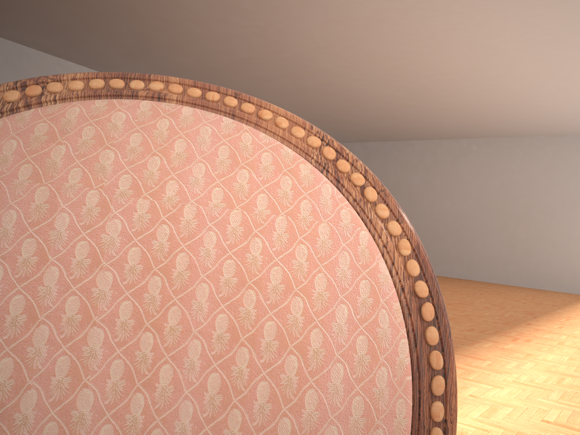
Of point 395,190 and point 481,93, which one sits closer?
point 481,93

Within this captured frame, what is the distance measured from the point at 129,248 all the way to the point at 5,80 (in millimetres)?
11215

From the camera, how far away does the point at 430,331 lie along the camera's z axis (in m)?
0.29

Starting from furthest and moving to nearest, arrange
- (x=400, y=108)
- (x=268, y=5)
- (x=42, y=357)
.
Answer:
(x=400, y=108) > (x=268, y=5) > (x=42, y=357)

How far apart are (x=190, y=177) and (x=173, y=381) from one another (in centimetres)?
11

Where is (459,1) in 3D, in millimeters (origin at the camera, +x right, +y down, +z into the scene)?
(2172, -2855, 6453)

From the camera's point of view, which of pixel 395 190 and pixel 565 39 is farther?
pixel 395 190

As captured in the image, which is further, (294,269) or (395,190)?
(395,190)

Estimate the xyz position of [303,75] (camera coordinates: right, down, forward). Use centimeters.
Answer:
(27, -298, 1007)

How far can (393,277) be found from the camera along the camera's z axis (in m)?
0.30

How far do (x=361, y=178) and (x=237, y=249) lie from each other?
9 cm

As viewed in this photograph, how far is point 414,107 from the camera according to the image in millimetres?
11683

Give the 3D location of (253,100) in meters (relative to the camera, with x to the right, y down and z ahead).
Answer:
(-0.02, -0.08, 0.34)

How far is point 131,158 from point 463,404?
283 cm

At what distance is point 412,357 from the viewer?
0.96ft

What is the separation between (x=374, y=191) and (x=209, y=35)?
347 inches

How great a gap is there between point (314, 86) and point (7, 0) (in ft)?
18.9

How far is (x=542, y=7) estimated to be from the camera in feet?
21.0

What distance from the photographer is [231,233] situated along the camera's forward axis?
11.1 inches

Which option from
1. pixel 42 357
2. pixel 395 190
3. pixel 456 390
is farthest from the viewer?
pixel 395 190

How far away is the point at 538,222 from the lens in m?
13.1

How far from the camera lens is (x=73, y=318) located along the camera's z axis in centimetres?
27

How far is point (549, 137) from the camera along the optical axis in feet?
42.9
